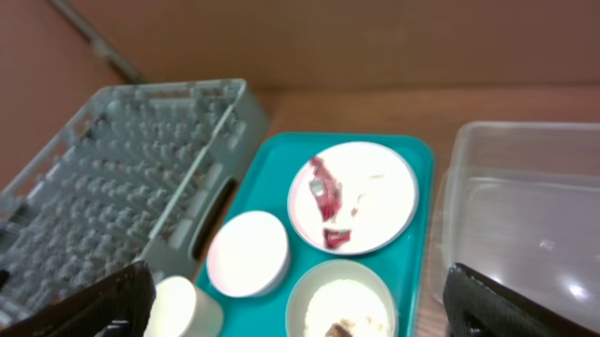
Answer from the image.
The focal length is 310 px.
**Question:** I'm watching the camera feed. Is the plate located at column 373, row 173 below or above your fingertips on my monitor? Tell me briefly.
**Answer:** In the image, the plate located at column 373, row 173 is above the fingertips.

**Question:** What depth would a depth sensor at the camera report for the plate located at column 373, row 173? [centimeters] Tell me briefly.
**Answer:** The depth is 47.0 centimeters.

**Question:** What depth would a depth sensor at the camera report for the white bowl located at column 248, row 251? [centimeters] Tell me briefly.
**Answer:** The depth is 42.9 centimeters.

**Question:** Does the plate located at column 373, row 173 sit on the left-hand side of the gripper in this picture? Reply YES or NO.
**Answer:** NO

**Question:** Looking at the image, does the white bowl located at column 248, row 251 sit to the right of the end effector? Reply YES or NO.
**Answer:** NO

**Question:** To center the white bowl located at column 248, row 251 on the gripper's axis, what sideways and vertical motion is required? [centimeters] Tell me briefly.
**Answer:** Shift 7.0 centimeters to the left and 21.5 centimeters down.

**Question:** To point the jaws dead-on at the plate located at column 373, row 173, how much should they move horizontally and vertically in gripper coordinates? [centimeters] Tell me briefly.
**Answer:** Shift 11.5 centimeters to the right and 13.3 centimeters down.

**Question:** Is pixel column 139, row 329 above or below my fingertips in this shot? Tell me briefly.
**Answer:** In the shot, pixel column 139, row 329 is below the fingertips.

